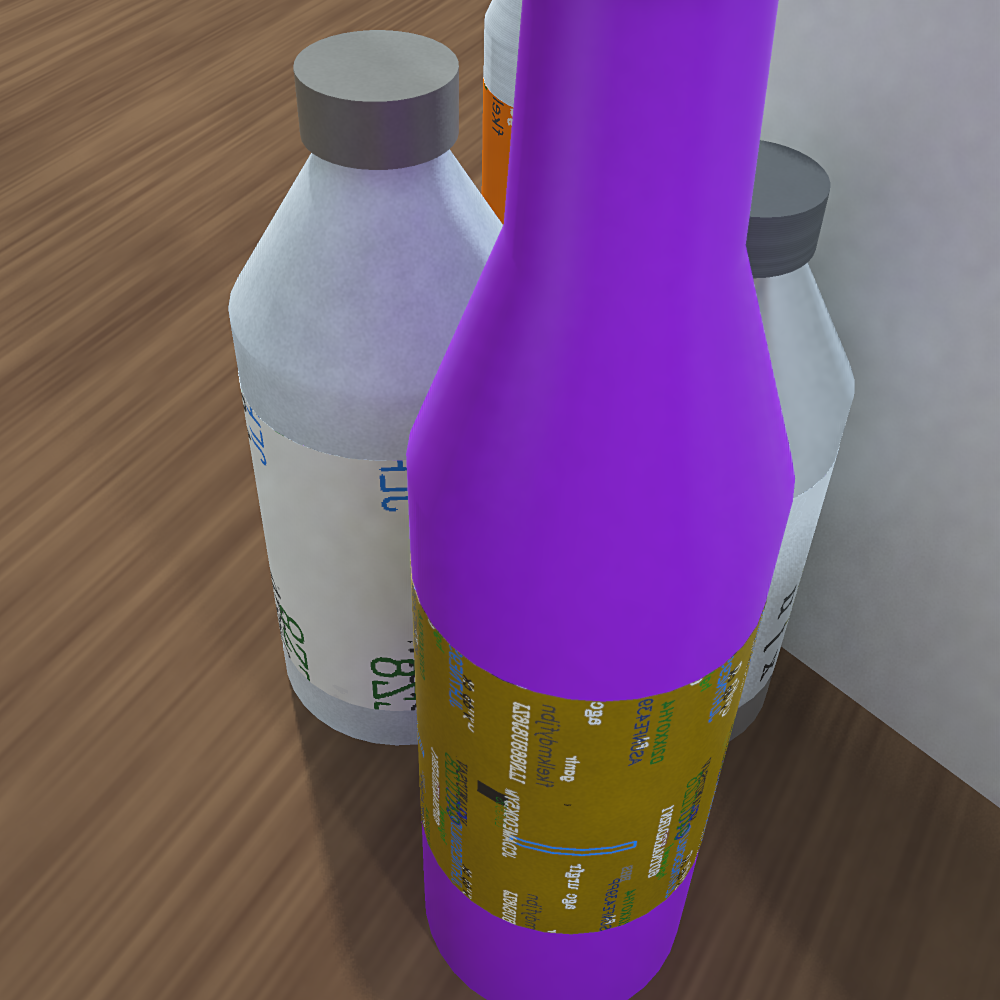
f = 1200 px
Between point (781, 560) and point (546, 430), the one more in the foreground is point (546, 430).
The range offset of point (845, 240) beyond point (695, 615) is 8.5 cm.
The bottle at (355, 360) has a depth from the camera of 22.8 cm.
